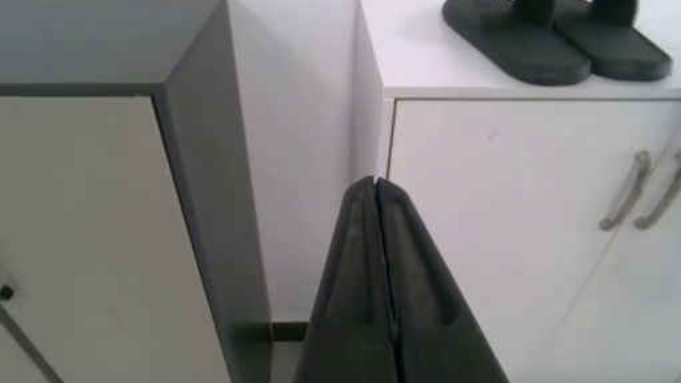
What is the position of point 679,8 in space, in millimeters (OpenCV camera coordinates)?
(343, -185, 443)

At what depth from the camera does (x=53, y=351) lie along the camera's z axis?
1.647 ft

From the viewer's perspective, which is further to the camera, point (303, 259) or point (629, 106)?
point (303, 259)

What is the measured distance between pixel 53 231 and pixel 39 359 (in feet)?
0.789

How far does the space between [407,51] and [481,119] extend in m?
0.086

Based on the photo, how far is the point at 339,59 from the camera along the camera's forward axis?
55.4 cm

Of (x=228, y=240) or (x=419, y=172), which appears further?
(x=228, y=240)

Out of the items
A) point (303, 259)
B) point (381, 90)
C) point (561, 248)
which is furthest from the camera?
point (303, 259)

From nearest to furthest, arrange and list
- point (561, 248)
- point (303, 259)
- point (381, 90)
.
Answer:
point (381, 90) < point (561, 248) < point (303, 259)

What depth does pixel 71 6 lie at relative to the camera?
438 mm

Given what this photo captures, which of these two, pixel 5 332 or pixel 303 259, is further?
pixel 303 259

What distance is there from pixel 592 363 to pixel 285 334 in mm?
577

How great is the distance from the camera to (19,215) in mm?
367

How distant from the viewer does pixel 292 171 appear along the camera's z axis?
658 millimetres

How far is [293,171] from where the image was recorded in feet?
2.159

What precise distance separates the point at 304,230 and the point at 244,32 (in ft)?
1.097

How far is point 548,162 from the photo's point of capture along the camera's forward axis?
351 mm

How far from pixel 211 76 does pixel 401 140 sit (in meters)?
0.216

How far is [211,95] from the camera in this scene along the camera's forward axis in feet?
1.419

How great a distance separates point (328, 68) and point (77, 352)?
18.20 inches

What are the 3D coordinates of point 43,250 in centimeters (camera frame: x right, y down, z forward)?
(-27.4, 5.4, 39.4)

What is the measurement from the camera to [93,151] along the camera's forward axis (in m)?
0.330

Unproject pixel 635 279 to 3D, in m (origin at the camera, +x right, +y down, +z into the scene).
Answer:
(0.319, 0.095, 0.461)
